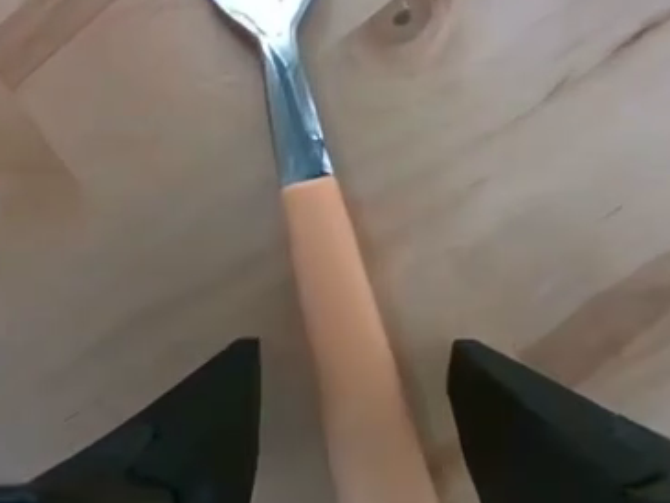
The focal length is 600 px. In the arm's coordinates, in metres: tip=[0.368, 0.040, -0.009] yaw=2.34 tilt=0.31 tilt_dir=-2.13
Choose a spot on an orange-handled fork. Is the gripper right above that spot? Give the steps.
Orange-handled fork: at (318, 239)
Where the gripper would land: (359, 364)
Error right in the image: about -0.007 m
Error up in the image: about 0.023 m
Image right, in the arm's axes = (cos(yaw), sin(yaw)) = (cos(2.34), sin(2.34)) = (-0.696, 0.718)
Image up, in the arm's axes = (-sin(yaw), cos(yaw)) = (-0.718, -0.696)
Move = error right * image right + error up * image up = -0.007 * (-0.696, 0.718) + 0.023 * (-0.718, -0.696) = (-0.012, -0.021) m
Goal = tip + move = (0.368, 0.040) + (-0.012, -0.021) = (0.356, 0.019) m
Distance to move = sqrt((-0.012)^2 + (-0.021)^2) = 0.024 m
Lined up (within 0.02 m)? 0.024 >= 0.02, so no
